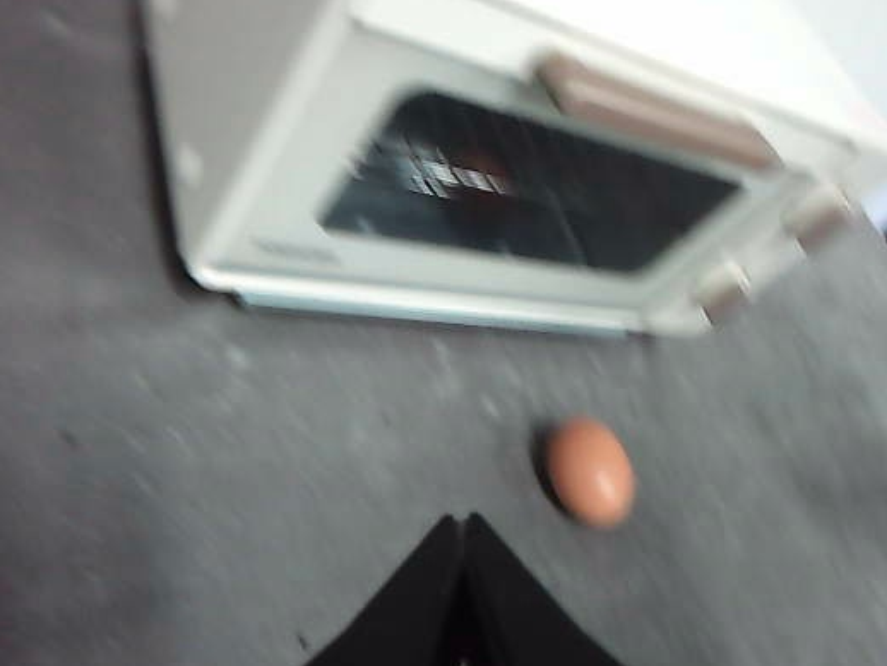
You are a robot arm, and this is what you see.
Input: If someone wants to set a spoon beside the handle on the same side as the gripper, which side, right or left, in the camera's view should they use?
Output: left
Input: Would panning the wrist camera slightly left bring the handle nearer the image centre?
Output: no
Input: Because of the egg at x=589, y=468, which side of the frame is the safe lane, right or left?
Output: left
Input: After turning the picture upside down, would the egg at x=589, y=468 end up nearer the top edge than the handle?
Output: yes
